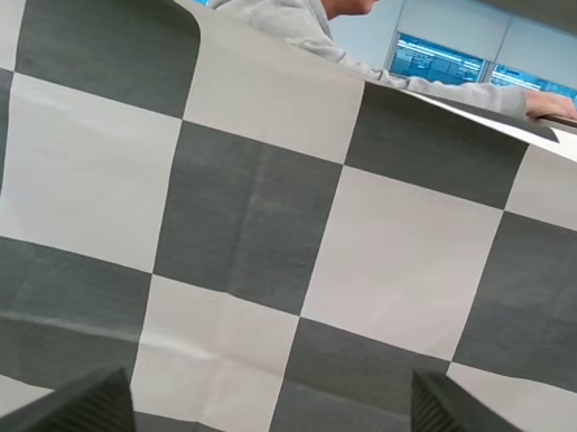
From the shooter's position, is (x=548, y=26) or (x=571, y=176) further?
(x=548, y=26)

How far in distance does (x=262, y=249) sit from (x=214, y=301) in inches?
3.03

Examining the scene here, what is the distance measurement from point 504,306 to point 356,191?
0.181 m

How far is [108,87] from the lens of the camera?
0.490 metres

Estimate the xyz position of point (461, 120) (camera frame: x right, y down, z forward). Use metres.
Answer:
(0.158, -0.087, 0.457)

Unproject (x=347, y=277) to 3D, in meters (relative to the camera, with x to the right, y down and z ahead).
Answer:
(0.058, 0.061, 0.494)

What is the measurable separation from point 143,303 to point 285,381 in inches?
6.66

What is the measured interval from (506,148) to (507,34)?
4.886 meters

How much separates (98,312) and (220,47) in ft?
0.963

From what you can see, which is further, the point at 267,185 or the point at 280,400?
the point at 280,400

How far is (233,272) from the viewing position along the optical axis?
20.12 inches

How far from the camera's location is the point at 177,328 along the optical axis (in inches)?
20.99

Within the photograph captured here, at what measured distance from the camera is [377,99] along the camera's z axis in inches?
18.37

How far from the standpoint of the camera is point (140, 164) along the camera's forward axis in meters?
0.500

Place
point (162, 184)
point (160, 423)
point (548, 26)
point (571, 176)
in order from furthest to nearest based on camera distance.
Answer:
point (548, 26) → point (160, 423) → point (162, 184) → point (571, 176)

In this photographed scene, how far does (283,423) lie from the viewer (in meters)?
0.537

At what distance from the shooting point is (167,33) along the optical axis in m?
0.476

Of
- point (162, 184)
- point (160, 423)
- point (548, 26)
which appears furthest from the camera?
point (548, 26)

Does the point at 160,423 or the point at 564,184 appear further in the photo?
the point at 160,423

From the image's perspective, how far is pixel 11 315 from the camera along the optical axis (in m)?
0.533

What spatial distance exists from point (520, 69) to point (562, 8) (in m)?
0.601

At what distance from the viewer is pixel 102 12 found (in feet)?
1.564

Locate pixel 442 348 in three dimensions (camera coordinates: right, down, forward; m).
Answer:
(0.153, 0.132, 0.485)
